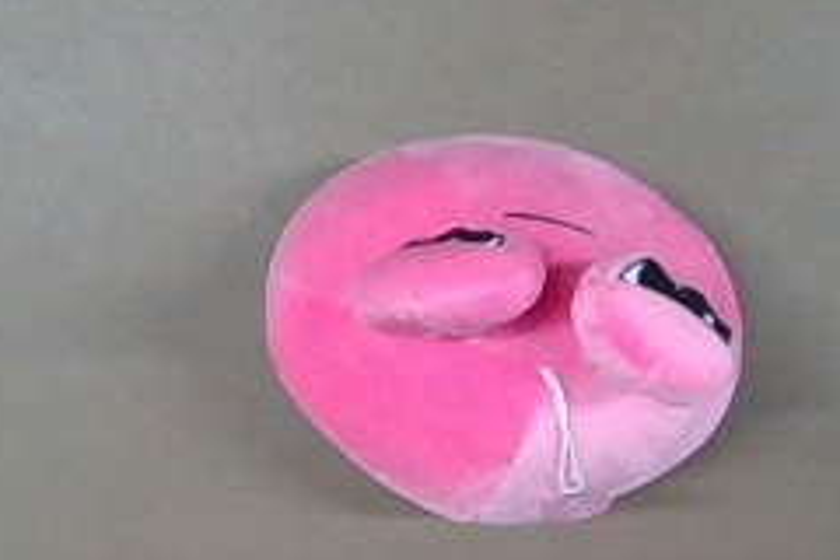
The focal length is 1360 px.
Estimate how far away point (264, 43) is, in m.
0.579
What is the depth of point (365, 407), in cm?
50.0
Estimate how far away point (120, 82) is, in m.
0.585
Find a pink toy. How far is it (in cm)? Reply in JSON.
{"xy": [502, 320], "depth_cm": 43.4}
